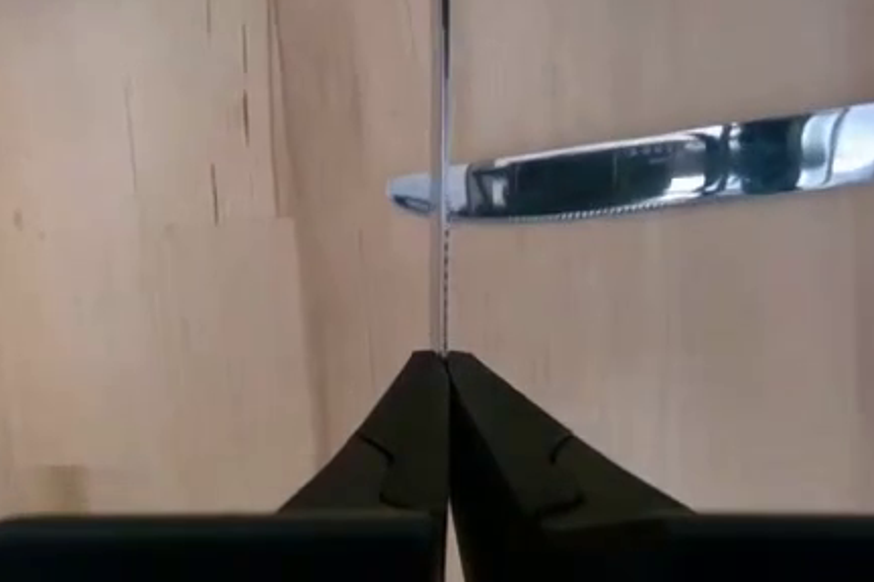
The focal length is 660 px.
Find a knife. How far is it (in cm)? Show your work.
Position in the image: (822, 149)
Endpoints: (731, 122), (742, 194)
Size in pixels = √((742 − 731)² + (194 − 122)²) = 73 px
Real size ≈ 1.6 cm
Distance from the camera = focal length × real size / size in pixels = 660 × 1.6 / 73 = 14.5 cm
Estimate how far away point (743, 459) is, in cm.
14.8
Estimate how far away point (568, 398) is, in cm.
15.4
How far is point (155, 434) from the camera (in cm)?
17.7
